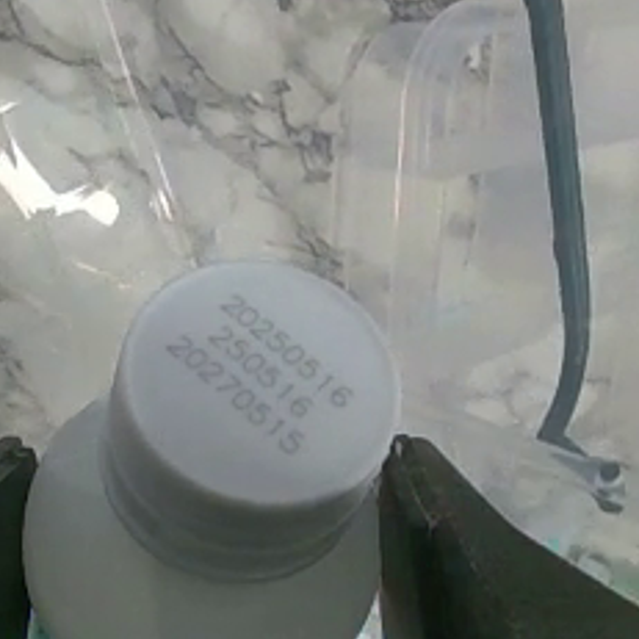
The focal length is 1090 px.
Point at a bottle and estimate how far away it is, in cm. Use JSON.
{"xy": [203, 507], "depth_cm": 10.3}
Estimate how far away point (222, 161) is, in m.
0.23
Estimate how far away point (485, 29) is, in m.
0.28
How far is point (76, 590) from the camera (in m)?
0.12
